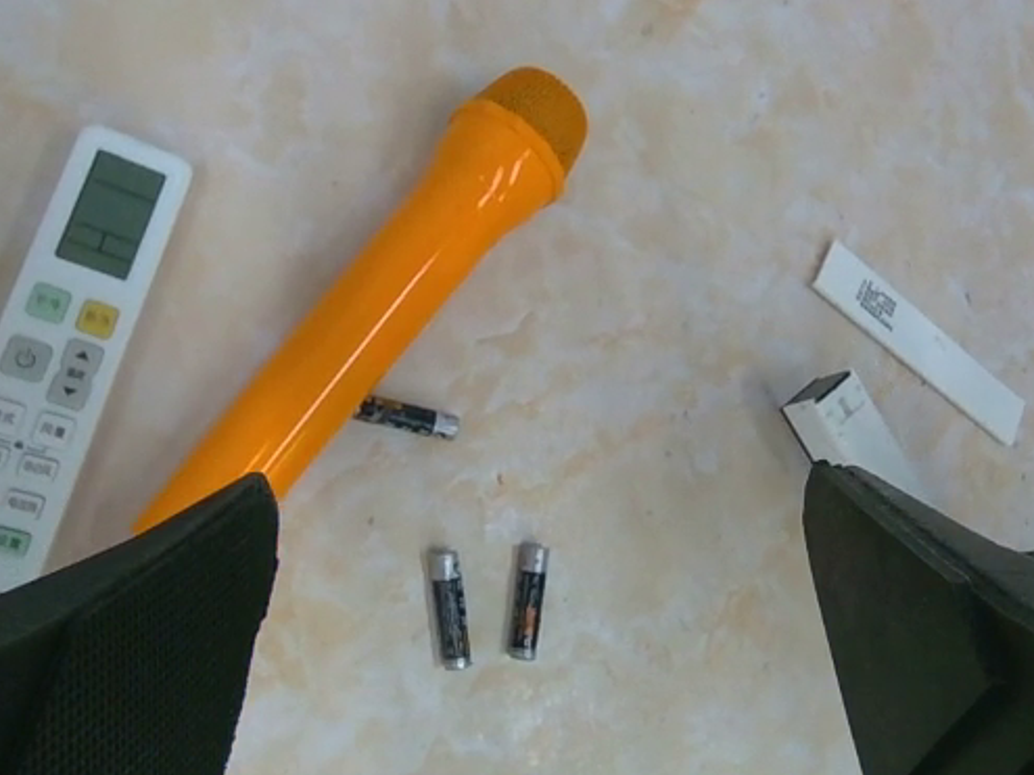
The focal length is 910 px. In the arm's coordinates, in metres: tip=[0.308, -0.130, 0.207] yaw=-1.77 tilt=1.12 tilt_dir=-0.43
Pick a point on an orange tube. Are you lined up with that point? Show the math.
Orange tube: at (374, 320)
Spot straight below the gripper: (322, 520)
Gap right in the picture ≈ 0.006 m
Gap up in the picture ≈ 0.065 m
Picture right, in the arm's axes = (cos(yaw), sin(yaw)) = (cos(-1.77), sin(-1.77)) = (-0.198, -0.980)
Picture up, in the arm's axes = (-sin(yaw), cos(yaw)) = (0.980, -0.198)
Move = gap right × picture right + gap up × picture up = 0.006 × (-0.198, -0.980) + 0.065 × (0.980, -0.198) = (0.063, -0.019) m
Target = tip + move = (0.308, -0.130) + (0.063, -0.019) = (0.371, -0.149) m
Distance to move = √(0.063² + (-0.019)²) = 0.066 m
Lined up (within 0.02 m)? 0.066 ≥ 0.02, so no
